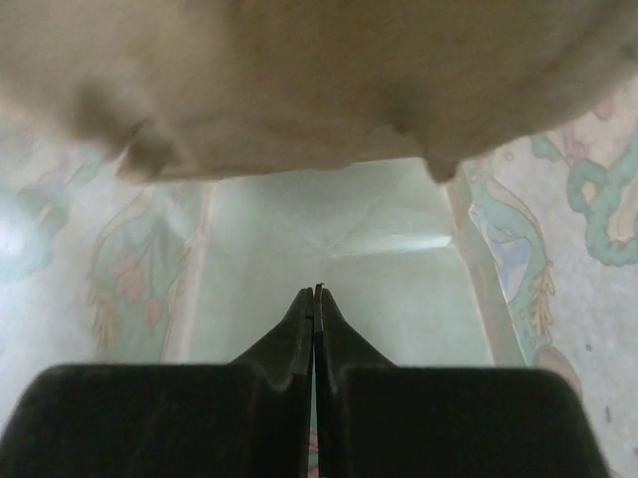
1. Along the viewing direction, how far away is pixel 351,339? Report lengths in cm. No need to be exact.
9 cm
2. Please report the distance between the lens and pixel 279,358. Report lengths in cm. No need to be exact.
8 cm
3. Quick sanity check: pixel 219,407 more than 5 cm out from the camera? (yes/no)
no
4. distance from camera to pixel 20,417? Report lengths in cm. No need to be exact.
3 cm
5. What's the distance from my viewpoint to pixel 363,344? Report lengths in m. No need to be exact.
0.09 m
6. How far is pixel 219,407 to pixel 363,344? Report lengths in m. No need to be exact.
0.06 m
